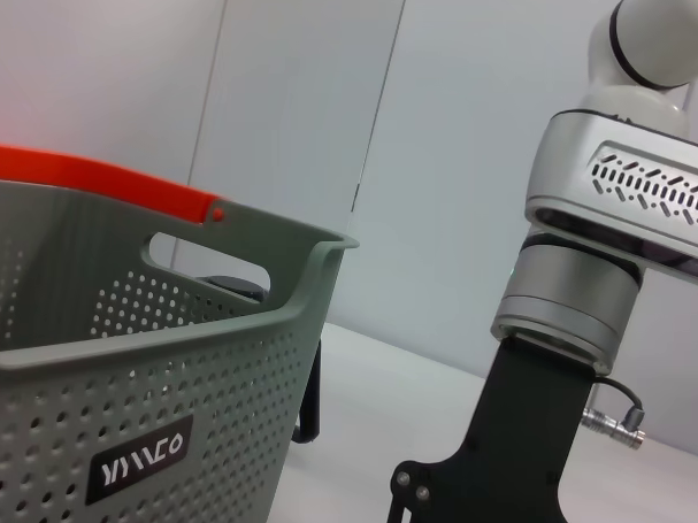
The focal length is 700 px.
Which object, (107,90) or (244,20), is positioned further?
(244,20)

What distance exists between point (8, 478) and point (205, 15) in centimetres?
50.5

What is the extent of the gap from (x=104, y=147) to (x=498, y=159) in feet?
1.702

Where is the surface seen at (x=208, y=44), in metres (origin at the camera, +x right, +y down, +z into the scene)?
(-0.130, -0.202, 0.652)

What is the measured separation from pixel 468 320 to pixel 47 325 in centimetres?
57.2

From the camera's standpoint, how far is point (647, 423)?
849 millimetres

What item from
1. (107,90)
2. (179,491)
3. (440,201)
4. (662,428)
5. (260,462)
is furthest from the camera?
(440,201)

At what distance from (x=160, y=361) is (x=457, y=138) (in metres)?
0.720

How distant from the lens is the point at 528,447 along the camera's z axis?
0.323m

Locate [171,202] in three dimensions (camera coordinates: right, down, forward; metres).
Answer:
(-0.127, -0.042, 0.502)

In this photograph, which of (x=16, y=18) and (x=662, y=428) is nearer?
(x=16, y=18)

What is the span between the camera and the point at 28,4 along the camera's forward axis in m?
0.486

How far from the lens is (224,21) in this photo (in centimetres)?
69.3

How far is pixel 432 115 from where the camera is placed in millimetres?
946

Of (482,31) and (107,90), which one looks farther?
(482,31)

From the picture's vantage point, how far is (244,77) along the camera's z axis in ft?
2.537

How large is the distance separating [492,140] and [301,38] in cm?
27.9

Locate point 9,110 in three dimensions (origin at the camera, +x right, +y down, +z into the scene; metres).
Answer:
(-0.239, -0.107, 0.495)

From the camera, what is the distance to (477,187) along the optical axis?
3.033ft

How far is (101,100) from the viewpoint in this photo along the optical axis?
1.841 ft

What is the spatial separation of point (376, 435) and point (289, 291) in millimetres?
238

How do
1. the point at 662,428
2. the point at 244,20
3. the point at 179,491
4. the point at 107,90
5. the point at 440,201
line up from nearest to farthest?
1. the point at 179,491
2. the point at 107,90
3. the point at 244,20
4. the point at 662,428
5. the point at 440,201

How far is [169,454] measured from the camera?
30.2 cm
